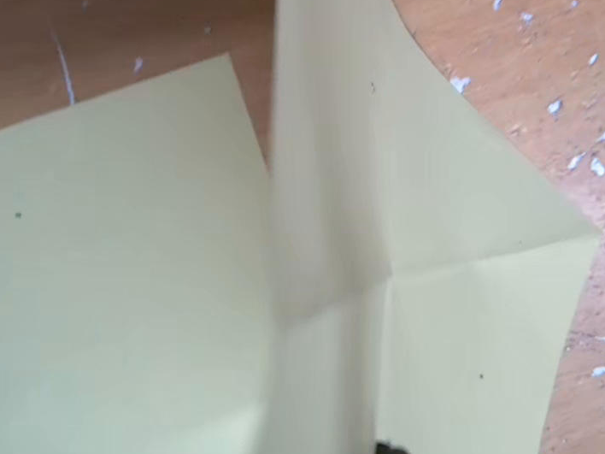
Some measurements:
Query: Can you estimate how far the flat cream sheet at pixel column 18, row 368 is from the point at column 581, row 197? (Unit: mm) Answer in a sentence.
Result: The estimated distance from the flat cream sheet at pixel column 18, row 368 to the point at column 581, row 197 is 236 mm.
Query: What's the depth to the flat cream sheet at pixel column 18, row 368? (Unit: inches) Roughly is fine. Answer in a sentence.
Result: The z-distance from the camera to the flat cream sheet at pixel column 18, row 368 is 10 in.
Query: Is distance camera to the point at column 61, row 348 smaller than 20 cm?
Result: No.
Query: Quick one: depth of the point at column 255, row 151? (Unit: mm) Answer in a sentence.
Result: Looking through the camera, the point at column 255, row 151 is about 224 mm away.
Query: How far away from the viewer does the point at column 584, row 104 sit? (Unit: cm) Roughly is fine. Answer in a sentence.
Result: The point at column 584, row 104 has a depth from the camera of 22 cm.
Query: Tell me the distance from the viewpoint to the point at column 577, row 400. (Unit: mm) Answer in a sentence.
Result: Along the camera's viewing axis, the point at column 577, row 400 is 257 mm out.
